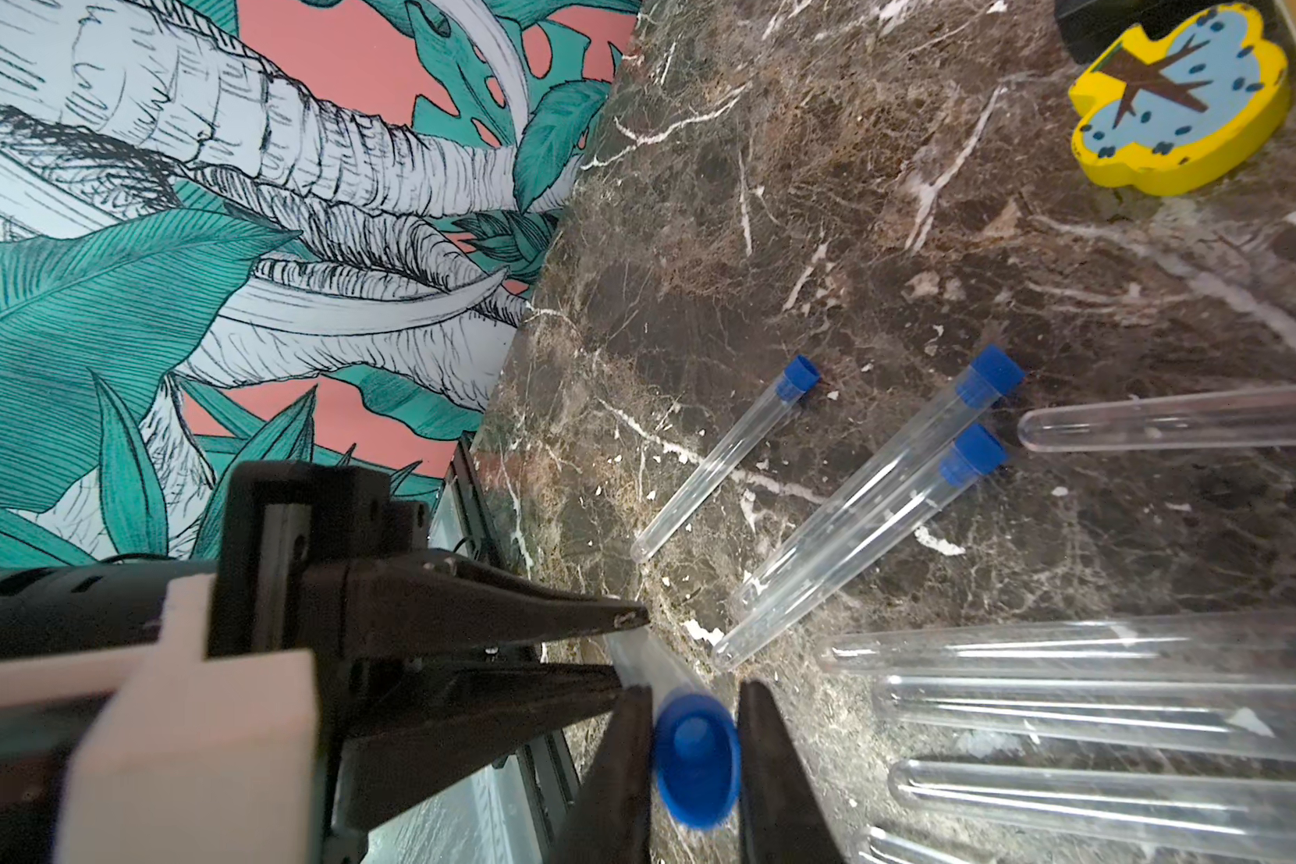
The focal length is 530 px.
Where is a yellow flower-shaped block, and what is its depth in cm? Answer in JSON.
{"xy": [1180, 104], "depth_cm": 16.0}
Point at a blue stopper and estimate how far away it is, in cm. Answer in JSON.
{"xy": [978, 452], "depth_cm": 18.5}
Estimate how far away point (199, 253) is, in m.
0.51
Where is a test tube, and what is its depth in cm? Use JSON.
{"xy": [785, 390], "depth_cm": 26.2}
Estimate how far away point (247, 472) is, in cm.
12.4
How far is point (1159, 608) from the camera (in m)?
0.15
